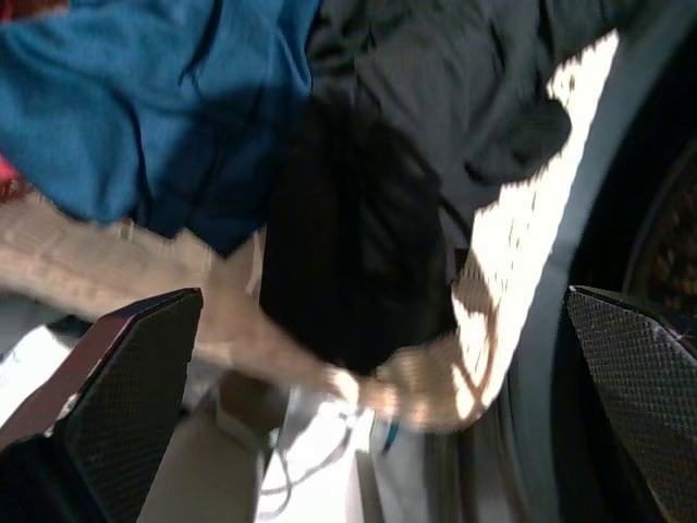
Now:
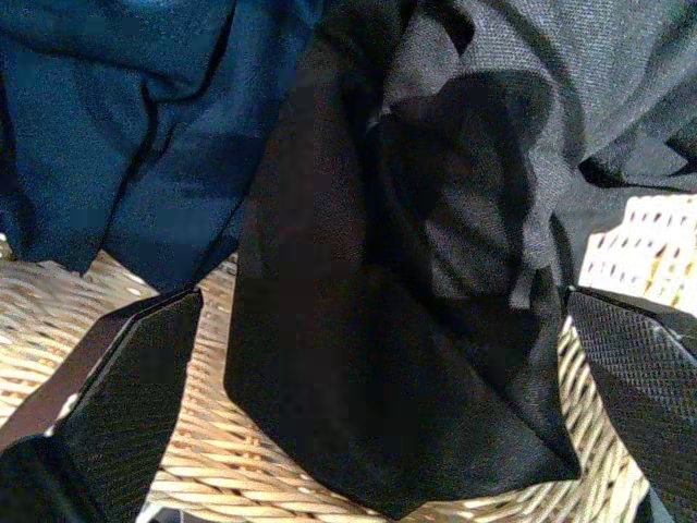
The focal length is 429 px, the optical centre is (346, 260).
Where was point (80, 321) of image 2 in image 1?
[164, 262]
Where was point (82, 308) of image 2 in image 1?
[165, 255]
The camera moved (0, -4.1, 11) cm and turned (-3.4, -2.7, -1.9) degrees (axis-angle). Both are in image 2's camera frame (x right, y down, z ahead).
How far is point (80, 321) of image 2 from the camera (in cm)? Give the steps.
In image 1: (164, 262)
Lens distortion: small
Corrected for the turn = (164, 262) rotated by (3.4, 2.7, 1.9) degrees = (188, 231)
Disparity in x = 188 − 80 = 108 px
Pixels from centre = 188 − 346 = -158 px
Depth = (focal length × move right − pixels from centre × move ahead) / disparity = (429 × 0 − (-158) × 11) / 108 = (0 − (-1738)) / 108 = 1738 / 108 = 16.1 cm
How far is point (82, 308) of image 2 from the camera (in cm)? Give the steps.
In image 1: (165, 255)
Lens distortion: small
Corrected for the turn = (165, 255) rotated by (3.4, 2.7, 1.9) degrees = (189, 224)
Disparity in x = 189 − 82 = 107 px
Pixels from centre = 189 − 346 = -157 px
Depth = (focal length × move right − pixels from centre × move ahead) / disparity = (429 × 0 − (-157) × 11) / 107 = (0 − (-1727)) / 107 = 1727 / 107 = 16.1 cm
